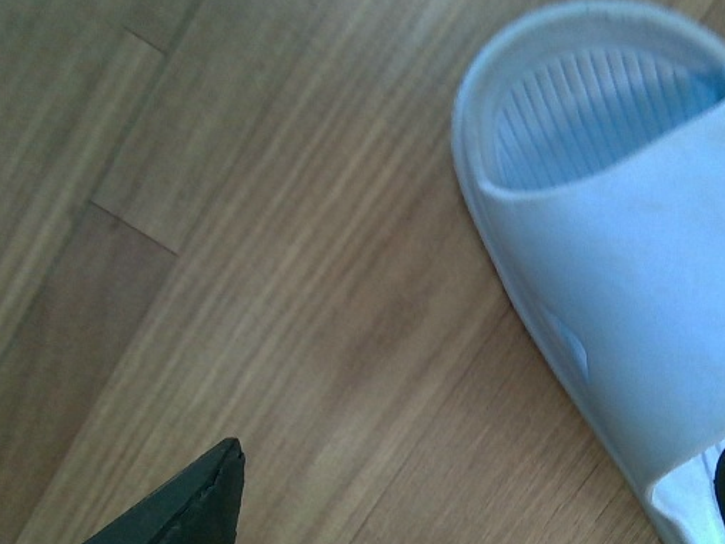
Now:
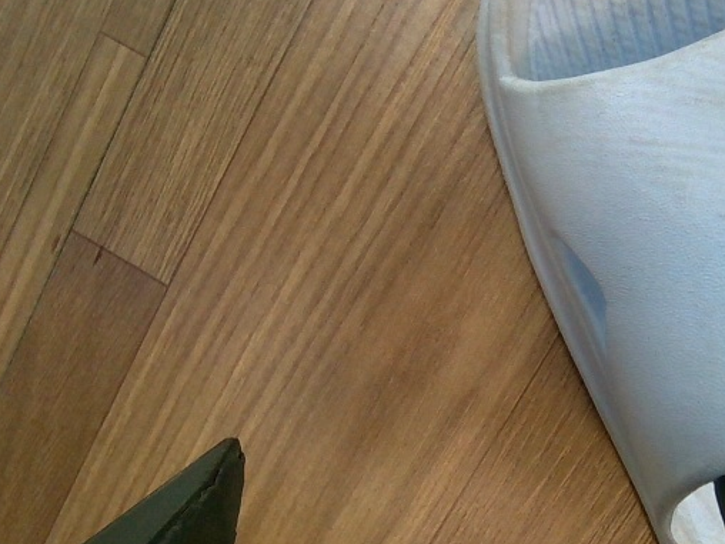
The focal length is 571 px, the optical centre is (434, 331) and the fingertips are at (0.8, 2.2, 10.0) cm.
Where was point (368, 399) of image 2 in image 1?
[350, 357]
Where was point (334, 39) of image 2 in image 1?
[334, 55]
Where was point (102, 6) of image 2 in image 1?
[124, 3]
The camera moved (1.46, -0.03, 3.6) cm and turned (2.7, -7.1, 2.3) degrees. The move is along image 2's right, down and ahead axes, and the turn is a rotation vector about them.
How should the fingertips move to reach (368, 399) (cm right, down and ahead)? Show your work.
In image 1: (350, 357)
Lens distortion: small
Corrected for the turn = (350, 357) rotated by (-2.7, 7.1, -2.3) degrees = (423, 386)
Disparity in x = 423 - 368 = 55 px
Pixels from centre = 423 - 434 = -11 px
Depth = (focal length × move right - pixels from centre × move ahead) / disparity = (571 × 1.46 - (-11) × 3.6) / 55 = (833.66 - (-39.6)) / 55 = 873.26 / 55 = 15.9 cm
Right of the camera = (x - centre x) × depth / focal length = (368 - 434) × 15.9 / 571 = -1.8 cm
Down from the camera = (y - centre y) × depth / focal length = (399 - 331) × 15.9 / 571 = 1.9 cm
From the fingertips = (right, down, depth) - fingertips = (-1.8, 1.9, 15.9) - (0.8, 2.2, 10.0) = (-2.6, -0.3, 5.9) cm
Between the fingers? no
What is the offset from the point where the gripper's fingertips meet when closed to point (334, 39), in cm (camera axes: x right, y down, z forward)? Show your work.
In image 1: (334, 55)
Lens distortion: small
Corrected for the turn = (334, 55) rotated by (-2.7, 7.1, -2.3) degrees = (397, 94)
Disparity in x = 397 - 334 = 63 px
Pixels from centre = 397 - 434 = -37 px
Depth = (focal length × move right - pixels from centre × move ahead) / disparity = (571 × 1.46 - (-37) × 3.6) / 63 = (833.66 - (-133.2)) / 63 = 966.86 / 63 = 15.3 cm
Right of the camera = (x - centre x) × depth / focal length = (334 - 434) × 15.3 / 571 = -2.7 cm
Down from the camera = (y - centre y) × depth / focal length = (39 - 331) × 15.3 / 571 = -7.8 cm
From the fingertips = (right, down, depth) - fingertips = (-2.7, -7.8, 15.3) - (0.8, 2.2, 10.0) = (-3.5, -10.0, 5.3) cm
Between the fingers? no
